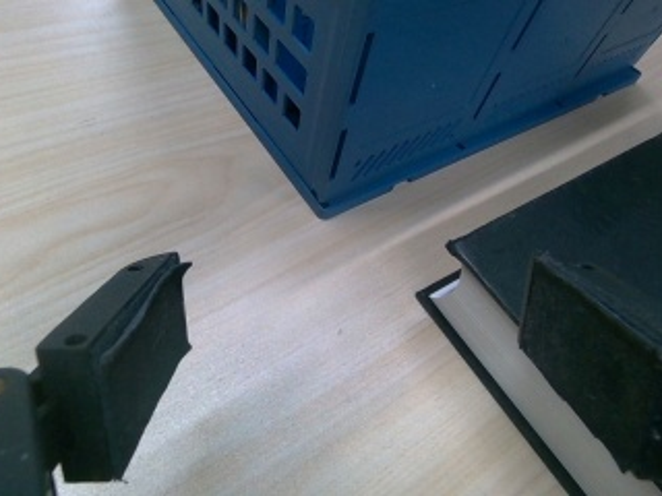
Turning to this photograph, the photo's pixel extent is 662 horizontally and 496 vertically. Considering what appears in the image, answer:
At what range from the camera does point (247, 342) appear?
6.15 inches

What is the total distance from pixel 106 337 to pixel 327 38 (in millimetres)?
111

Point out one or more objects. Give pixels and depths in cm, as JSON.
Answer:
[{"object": "black book", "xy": [658, 205], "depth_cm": 17.7}, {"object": "crate", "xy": [449, 83], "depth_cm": 17.3}]

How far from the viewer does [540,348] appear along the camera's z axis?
0.093 meters

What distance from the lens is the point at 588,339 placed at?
0.079m

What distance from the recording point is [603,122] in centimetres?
27.0

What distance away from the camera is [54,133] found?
189 millimetres

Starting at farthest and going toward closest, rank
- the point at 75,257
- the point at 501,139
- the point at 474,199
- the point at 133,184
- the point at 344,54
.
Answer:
the point at 501,139 → the point at 474,199 → the point at 133,184 → the point at 75,257 → the point at 344,54

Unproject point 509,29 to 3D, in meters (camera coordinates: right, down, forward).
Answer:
(0.067, -0.082, 0.170)

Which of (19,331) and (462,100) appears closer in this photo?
(19,331)

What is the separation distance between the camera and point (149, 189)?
18.3 centimetres

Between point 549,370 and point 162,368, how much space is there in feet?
0.248

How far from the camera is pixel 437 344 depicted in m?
0.170

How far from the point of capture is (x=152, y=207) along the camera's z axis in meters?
0.178

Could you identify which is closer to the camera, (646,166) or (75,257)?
(75,257)

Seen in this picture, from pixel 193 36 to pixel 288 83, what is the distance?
0.094 meters

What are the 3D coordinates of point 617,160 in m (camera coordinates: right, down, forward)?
(0.117, -0.036, 0.188)

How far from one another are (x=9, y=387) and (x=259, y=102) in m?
0.162
